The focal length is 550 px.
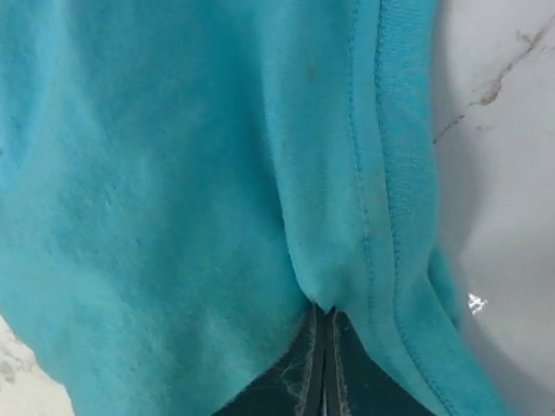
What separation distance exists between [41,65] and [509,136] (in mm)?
120

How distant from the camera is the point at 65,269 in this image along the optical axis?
0.461ft

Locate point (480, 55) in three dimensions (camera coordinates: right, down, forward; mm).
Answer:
(53, -40, 142)

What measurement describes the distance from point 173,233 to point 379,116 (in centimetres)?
6.1

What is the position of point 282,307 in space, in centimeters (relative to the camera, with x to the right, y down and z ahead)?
(0.1, 2.6, 14.3)

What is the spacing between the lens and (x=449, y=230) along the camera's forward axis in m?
0.158

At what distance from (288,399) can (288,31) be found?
91 mm

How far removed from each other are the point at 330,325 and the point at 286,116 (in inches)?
2.07

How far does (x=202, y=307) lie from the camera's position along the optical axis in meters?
0.138

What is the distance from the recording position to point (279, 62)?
13.8 cm

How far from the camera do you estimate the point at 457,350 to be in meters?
0.155

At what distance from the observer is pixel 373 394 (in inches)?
3.39

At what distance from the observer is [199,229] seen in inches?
5.45

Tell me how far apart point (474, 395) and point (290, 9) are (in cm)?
12.0

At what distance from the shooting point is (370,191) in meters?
0.141

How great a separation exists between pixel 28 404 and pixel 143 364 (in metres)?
0.196

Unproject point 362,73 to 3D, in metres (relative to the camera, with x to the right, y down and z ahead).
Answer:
(0.022, -0.035, 0.143)

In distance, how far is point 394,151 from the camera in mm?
144
